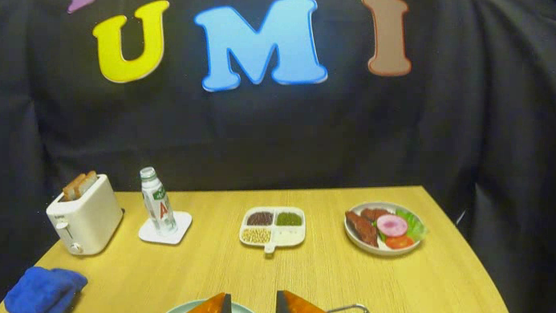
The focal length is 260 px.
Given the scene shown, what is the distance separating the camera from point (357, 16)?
63.4cm

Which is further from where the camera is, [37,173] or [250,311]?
[37,173]

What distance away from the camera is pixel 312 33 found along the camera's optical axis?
670 millimetres

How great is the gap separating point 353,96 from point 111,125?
829 mm

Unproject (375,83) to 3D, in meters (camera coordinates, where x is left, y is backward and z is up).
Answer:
(-0.284, -0.708, 0.249)

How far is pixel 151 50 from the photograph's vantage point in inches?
28.37

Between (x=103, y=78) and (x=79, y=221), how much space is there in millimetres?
599

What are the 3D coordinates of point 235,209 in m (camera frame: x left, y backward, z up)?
(0.123, -0.740, -0.176)

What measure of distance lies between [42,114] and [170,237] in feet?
3.136

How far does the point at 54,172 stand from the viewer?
0.932 meters

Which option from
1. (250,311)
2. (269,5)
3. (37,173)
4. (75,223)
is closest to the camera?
(250,311)

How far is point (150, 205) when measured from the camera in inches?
22.86

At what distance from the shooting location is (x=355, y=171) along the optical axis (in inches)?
31.86

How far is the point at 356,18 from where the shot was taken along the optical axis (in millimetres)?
636

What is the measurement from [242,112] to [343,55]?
0.356m

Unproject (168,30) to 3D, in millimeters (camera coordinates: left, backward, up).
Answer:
(321, -693, 476)

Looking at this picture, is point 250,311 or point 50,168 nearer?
point 250,311

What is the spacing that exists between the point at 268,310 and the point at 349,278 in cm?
17.2

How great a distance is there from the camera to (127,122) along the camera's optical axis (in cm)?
81.6

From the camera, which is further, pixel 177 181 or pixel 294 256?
pixel 177 181

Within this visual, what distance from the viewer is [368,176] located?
81.3 cm

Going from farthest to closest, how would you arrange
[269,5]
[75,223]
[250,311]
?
[269,5] > [75,223] > [250,311]

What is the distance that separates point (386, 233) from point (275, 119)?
0.470 m
